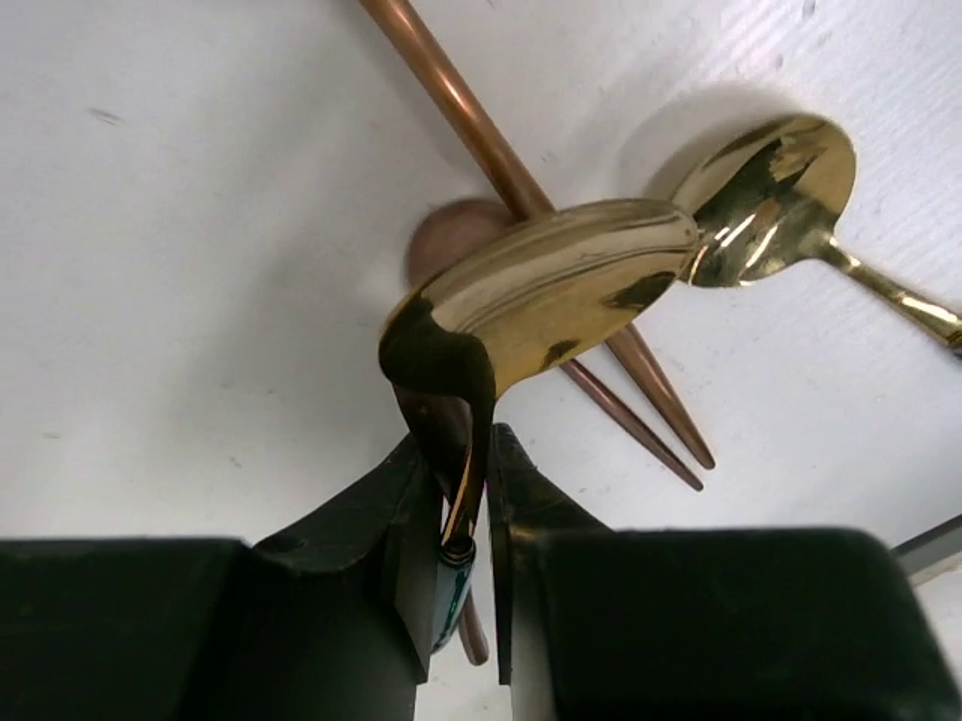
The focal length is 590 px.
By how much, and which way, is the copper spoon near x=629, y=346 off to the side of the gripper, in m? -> 0.041 m right
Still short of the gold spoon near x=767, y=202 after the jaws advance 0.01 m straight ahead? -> yes
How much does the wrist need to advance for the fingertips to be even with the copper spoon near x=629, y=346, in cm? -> 1.4 cm
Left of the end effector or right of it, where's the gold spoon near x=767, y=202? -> right
